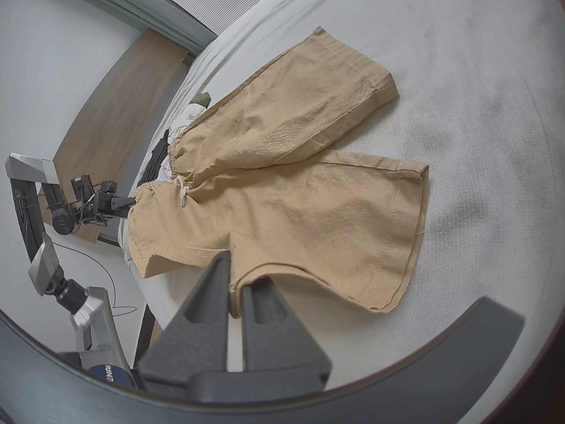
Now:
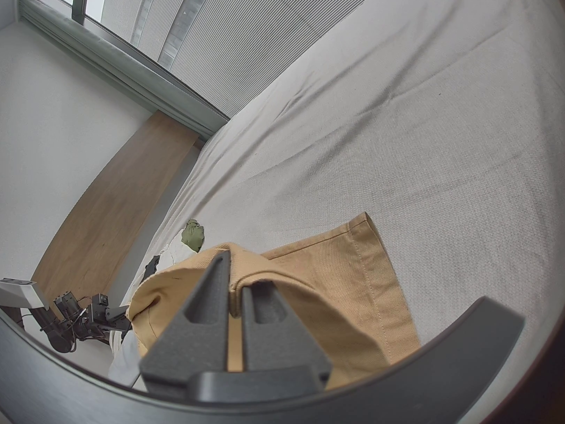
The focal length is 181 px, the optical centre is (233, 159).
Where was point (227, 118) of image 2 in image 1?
[215, 34]
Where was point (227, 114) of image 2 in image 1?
[215, 31]
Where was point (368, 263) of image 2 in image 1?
[321, 40]
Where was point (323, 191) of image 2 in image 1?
[298, 31]
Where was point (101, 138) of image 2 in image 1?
[95, 56]
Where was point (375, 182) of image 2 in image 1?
[325, 18]
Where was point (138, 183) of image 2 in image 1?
[135, 93]
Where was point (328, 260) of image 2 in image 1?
[301, 48]
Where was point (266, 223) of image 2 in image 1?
[262, 59]
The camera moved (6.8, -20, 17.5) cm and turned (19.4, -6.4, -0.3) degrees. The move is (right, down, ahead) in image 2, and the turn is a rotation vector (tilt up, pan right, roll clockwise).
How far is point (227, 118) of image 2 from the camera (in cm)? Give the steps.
Same point in image 1: (215, 34)
Lens distortion: too large to triangulate
Estimated depth ≈ 130.7 cm
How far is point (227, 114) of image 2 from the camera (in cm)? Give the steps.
Same point in image 1: (215, 31)
Lens distortion: too large to triangulate
Estimated depth ≈ 130.2 cm
